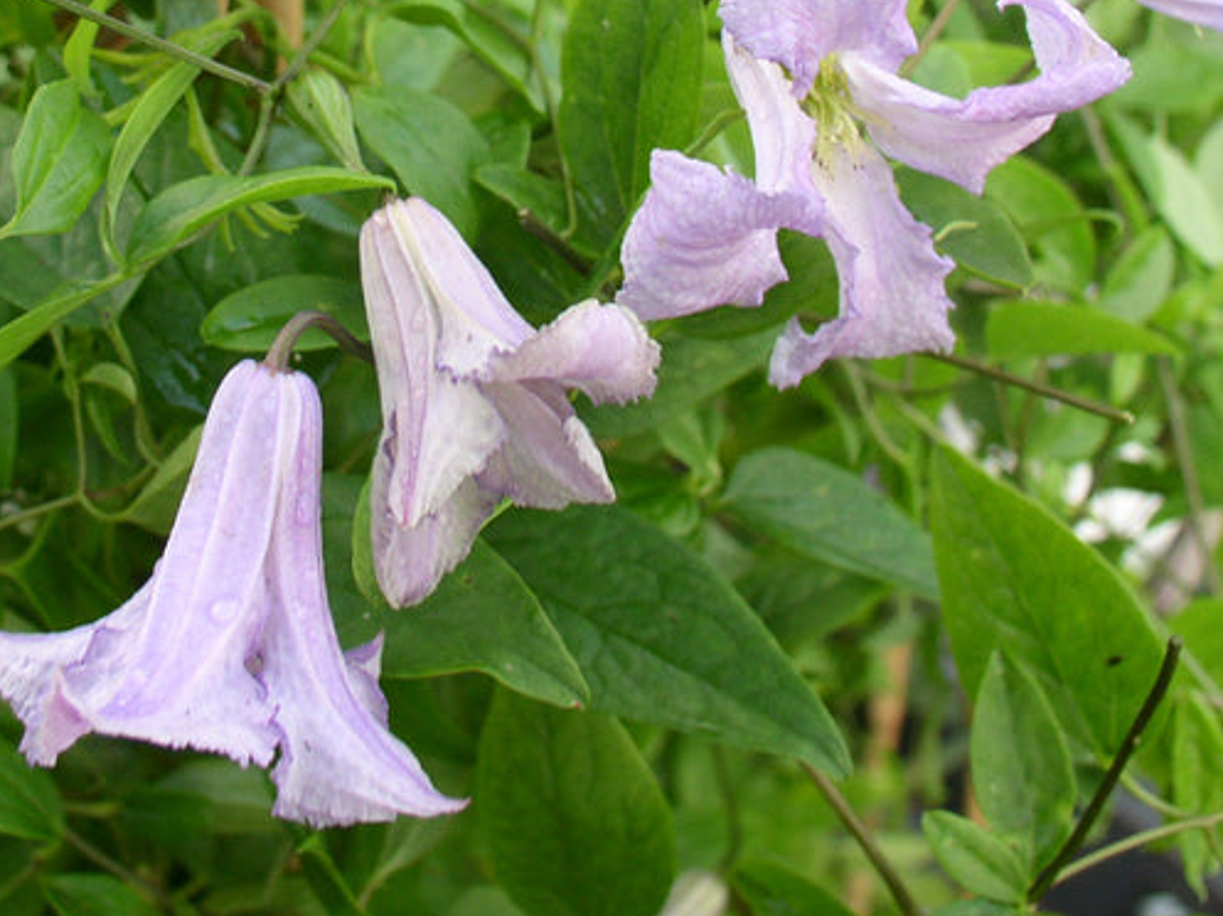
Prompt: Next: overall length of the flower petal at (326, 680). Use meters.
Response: 0.052

